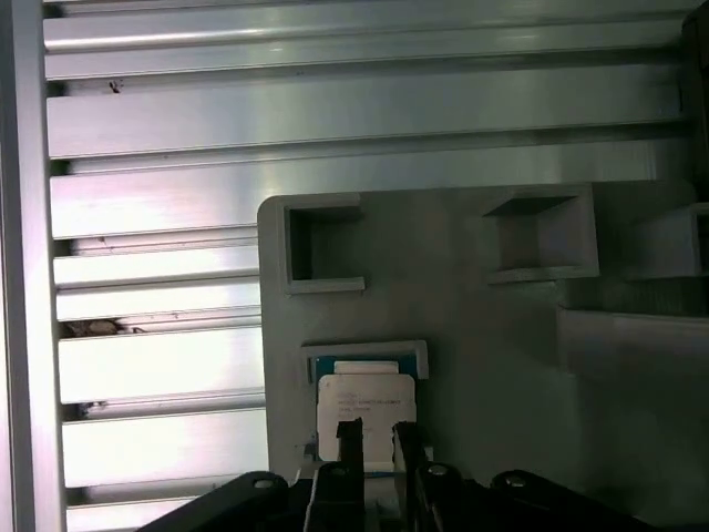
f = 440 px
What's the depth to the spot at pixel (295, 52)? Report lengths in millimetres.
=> It's roughly 219 mm from the lens.
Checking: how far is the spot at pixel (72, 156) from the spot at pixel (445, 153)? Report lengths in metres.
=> Around 0.185 m, point to point.
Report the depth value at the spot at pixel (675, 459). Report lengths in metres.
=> Its depth is about 0.210 m.
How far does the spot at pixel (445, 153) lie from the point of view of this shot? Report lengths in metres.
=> Roughly 0.218 m from the viewpoint.
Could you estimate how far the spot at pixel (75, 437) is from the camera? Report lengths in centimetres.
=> 20.8 cm or so.
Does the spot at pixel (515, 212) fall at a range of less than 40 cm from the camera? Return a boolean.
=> True
